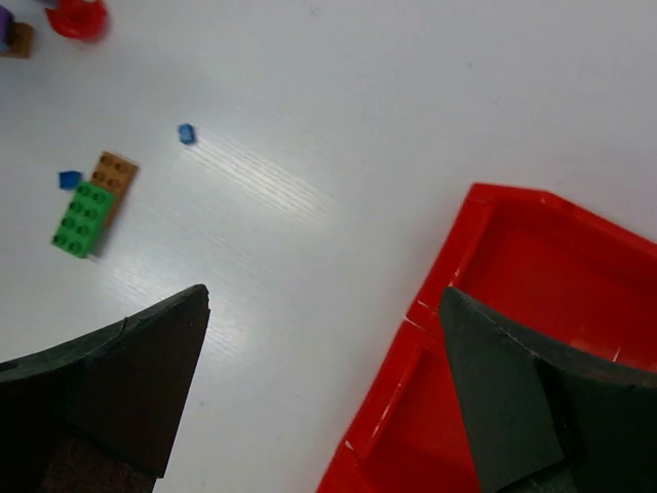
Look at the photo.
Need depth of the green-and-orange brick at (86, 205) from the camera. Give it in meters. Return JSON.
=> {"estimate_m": 0.352}
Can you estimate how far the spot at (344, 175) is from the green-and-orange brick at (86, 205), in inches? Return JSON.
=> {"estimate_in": 9.0}
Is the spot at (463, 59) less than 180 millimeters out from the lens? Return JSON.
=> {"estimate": false}
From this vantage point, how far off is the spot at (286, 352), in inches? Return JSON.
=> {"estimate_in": 13.7}
